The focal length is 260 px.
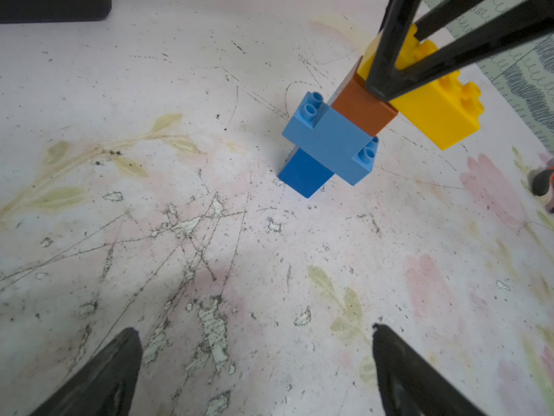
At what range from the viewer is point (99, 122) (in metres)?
0.170

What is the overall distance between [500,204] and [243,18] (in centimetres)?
38.0

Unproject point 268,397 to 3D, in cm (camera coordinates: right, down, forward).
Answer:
(-0.6, 10.2, 15.2)

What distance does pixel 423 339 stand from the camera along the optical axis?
21.5 centimetres

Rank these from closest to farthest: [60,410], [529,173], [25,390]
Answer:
1. [60,410]
2. [25,390]
3. [529,173]

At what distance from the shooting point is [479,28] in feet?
0.348

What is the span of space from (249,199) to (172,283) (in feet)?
0.258

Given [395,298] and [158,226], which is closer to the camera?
[158,226]

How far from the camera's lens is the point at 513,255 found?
31.1cm

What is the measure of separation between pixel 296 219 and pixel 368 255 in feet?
0.228

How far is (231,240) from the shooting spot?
0.179 m

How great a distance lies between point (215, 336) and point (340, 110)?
5.72 inches

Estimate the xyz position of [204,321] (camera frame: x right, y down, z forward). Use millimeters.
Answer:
(-44, 63, 153)

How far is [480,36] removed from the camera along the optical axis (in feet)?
0.345

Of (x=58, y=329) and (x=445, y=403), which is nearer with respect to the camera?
(x=445, y=403)

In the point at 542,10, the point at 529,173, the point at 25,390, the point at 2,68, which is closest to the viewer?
the point at 542,10

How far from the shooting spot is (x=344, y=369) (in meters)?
0.178

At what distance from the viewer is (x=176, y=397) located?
0.439 feet

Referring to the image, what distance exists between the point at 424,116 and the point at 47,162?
222 millimetres

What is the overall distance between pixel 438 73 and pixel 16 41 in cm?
27.2

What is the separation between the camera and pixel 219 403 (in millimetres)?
141

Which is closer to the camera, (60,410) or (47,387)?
(60,410)

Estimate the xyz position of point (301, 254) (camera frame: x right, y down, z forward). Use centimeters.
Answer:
(1.7, 3.2, 19.8)
